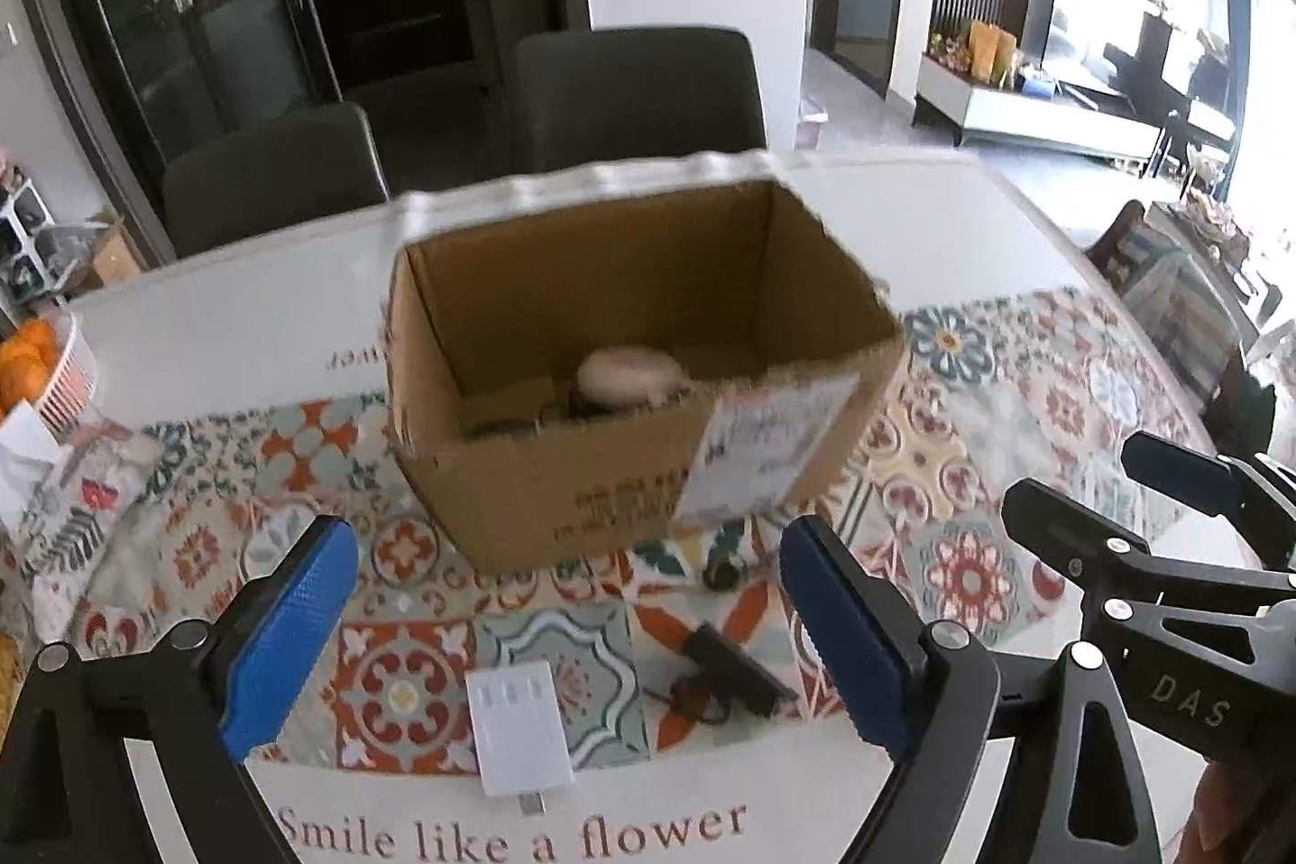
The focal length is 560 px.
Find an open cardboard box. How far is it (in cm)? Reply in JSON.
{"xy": [529, 508], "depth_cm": 25.5}
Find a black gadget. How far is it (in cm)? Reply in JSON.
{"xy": [733, 672], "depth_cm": 25.1}
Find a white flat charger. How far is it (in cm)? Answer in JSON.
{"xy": [521, 735], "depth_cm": 25.1}
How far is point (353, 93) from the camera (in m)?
2.976
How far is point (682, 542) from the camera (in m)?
0.332
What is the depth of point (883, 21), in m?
2.633
